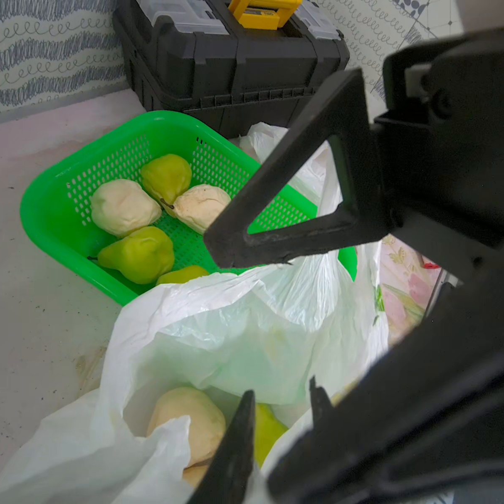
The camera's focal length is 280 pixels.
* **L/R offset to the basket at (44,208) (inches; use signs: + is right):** -10
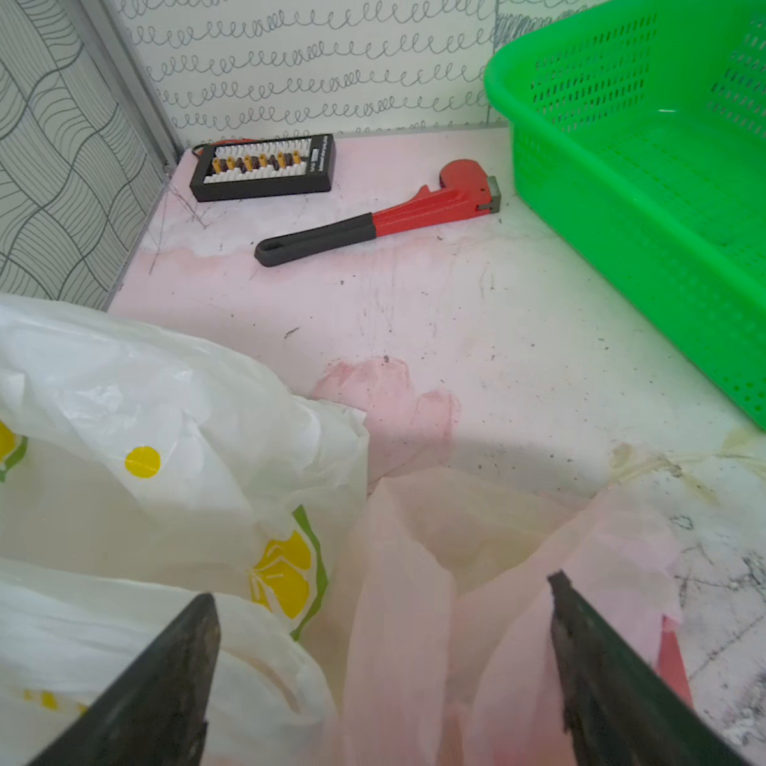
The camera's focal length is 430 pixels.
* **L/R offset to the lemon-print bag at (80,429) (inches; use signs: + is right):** -4
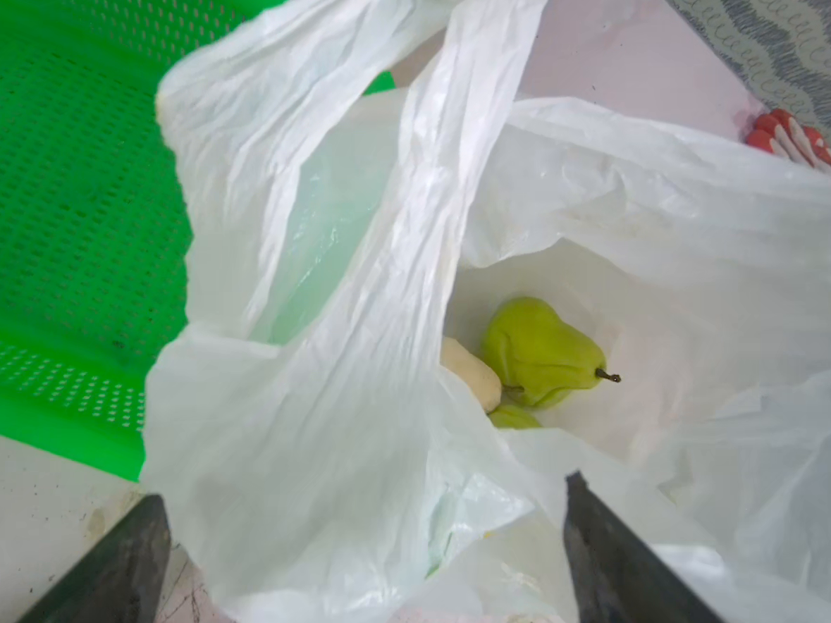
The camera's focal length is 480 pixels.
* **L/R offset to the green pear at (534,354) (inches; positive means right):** 5
